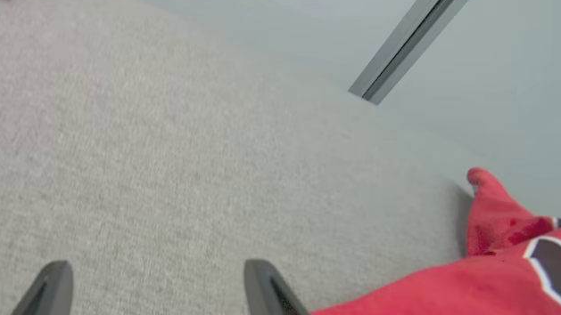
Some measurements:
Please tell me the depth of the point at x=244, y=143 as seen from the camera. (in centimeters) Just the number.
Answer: 28.9
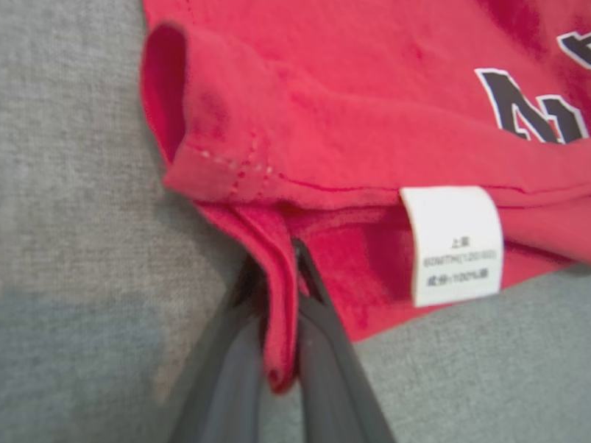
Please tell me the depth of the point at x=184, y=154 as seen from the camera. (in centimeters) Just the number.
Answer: 6.8
